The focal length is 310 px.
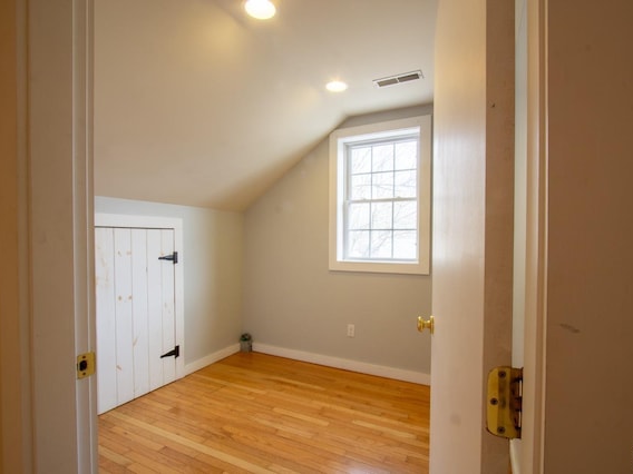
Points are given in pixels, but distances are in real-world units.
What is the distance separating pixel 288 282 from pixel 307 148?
4.50 ft

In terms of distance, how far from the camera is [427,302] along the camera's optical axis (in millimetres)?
2577

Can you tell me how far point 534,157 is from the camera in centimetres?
34

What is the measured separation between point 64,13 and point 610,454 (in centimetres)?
120

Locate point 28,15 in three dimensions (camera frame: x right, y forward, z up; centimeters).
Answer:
(-61, 66, 47)

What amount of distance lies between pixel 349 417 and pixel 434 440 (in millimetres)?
1283

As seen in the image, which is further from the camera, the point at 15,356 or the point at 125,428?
the point at 125,428

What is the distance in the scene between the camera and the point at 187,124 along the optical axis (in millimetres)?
1989

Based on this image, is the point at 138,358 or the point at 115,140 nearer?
the point at 115,140

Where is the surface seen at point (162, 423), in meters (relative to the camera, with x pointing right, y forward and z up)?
(-1.02, 2.03, -1.23)

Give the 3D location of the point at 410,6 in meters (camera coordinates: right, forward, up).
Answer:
(0.46, 1.49, 1.13)

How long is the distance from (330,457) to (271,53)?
7.74 feet

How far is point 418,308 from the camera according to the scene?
103 inches

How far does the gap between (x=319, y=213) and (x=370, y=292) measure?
2.99 ft

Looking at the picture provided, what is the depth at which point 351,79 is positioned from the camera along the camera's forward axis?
217cm

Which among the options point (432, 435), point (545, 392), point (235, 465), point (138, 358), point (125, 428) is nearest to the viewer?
point (545, 392)

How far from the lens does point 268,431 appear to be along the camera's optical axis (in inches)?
76.5

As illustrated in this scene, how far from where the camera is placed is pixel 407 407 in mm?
2220

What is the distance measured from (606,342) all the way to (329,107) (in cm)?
258

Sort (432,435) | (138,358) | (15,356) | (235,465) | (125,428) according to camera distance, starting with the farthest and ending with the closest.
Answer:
(138,358), (125,428), (235,465), (432,435), (15,356)

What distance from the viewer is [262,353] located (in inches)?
131

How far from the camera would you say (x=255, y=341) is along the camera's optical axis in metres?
3.39

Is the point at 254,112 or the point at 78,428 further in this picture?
the point at 254,112
